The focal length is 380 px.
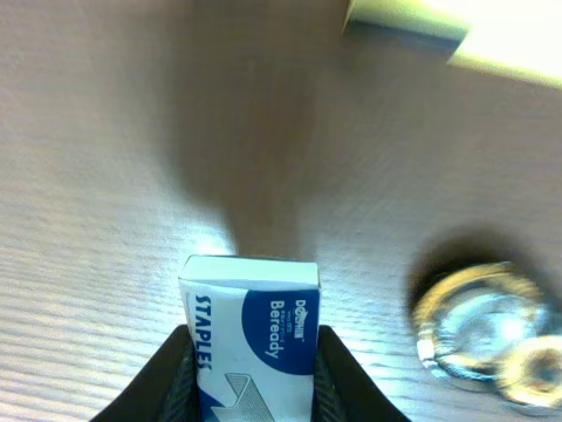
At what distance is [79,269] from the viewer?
0.468ft

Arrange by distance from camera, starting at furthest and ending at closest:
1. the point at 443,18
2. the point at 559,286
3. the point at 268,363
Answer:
the point at 559,286 → the point at 443,18 → the point at 268,363

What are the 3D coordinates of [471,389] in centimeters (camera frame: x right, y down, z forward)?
(7.5, 7.1, 15.6)

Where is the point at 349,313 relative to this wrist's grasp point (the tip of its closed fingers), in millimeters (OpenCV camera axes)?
(34, 5, 52)

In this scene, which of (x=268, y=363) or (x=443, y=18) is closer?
(x=268, y=363)

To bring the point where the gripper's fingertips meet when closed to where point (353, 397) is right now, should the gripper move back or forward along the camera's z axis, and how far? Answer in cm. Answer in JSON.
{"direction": "back", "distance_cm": 3.4}

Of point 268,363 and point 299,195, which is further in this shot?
point 299,195

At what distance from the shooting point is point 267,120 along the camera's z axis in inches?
5.04

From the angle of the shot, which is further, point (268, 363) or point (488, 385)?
point (488, 385)

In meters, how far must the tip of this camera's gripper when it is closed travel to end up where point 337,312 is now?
0.060

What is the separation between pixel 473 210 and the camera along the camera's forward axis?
0.136 metres

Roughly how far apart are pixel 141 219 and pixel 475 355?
0.423 feet

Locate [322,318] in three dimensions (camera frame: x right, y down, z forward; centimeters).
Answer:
(1.6, 4.1, 14.8)

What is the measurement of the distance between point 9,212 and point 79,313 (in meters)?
0.048

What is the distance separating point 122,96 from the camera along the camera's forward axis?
12.6cm

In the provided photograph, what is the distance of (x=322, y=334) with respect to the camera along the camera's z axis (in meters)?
0.088

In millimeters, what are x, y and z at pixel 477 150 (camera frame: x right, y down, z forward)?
(65, -20, 131)

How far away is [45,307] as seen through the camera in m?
0.147

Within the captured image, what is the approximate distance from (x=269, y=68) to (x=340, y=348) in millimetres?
88

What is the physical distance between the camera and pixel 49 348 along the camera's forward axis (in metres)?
0.152

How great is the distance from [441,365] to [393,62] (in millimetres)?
106

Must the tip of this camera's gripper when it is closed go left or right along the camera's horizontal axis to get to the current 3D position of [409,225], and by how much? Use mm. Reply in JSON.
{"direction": "right", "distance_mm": 54}

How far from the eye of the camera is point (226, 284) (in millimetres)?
73

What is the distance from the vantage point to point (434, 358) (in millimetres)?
140

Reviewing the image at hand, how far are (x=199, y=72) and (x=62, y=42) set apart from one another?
4.7cm

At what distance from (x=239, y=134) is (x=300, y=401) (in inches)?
3.32

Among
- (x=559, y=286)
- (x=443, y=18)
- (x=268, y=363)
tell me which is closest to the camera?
(x=268, y=363)
